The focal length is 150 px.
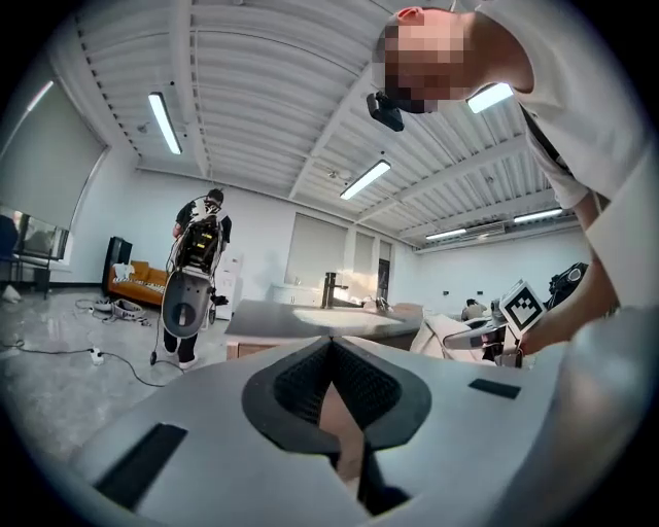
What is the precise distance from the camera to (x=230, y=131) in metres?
1.740

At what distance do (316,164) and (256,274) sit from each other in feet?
8.196

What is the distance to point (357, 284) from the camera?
174.45 inches

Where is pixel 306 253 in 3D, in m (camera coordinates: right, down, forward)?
(-0.576, -0.190, 3.751)

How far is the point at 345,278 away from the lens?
424.0 centimetres

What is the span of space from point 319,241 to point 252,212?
5.760ft

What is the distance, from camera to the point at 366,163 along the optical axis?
7.827 feet

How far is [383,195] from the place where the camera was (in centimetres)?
324.0

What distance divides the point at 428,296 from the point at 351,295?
3.006 metres

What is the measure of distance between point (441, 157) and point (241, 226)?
396.9 centimetres

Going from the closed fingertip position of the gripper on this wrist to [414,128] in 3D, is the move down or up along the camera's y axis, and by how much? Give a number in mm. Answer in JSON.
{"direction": "up", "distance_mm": 1842}

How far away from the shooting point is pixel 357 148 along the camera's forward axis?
2095 millimetres

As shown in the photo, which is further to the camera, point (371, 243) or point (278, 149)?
point (371, 243)

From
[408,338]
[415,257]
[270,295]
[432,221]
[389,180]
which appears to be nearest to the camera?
[408,338]

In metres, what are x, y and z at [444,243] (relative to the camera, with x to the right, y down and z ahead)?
(3.879, -0.614, 4.553)

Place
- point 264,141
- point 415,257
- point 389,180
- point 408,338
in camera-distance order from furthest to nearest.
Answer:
point 415,257, point 389,180, point 264,141, point 408,338

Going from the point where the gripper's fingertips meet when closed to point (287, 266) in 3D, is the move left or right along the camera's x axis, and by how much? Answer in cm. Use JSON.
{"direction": "left", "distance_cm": 97.8}

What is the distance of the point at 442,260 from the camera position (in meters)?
4.724

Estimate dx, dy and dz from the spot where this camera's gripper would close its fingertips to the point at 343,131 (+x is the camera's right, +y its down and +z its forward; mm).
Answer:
(183, -1900, 1701)

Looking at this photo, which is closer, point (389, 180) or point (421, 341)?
point (421, 341)

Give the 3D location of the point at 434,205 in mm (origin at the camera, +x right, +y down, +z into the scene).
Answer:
(2494, -1349, 3194)

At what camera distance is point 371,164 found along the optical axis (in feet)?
7.830

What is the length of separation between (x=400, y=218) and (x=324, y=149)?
290.9 centimetres

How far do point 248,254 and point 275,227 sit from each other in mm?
852

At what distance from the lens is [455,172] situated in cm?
192.7

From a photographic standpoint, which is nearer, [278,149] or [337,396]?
[337,396]

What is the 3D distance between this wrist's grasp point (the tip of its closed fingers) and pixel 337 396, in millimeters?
326
